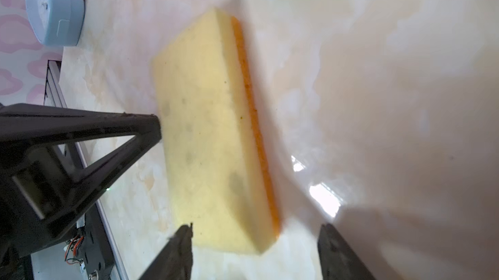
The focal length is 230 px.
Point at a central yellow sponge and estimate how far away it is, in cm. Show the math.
Pixel: (216, 162)
Edge pixels: (188, 28), (232, 251)
Apparent size = √((232 − 188)² + (251 − 28)²) = 227 px
Actual size ≈ 11.4 cm
Depth = focal length × actual size ÷ apparent size = 230 × 11.4 ÷ 227 = 11.6 cm
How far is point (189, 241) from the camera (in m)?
0.089
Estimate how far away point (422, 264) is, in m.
0.081
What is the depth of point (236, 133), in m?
0.111
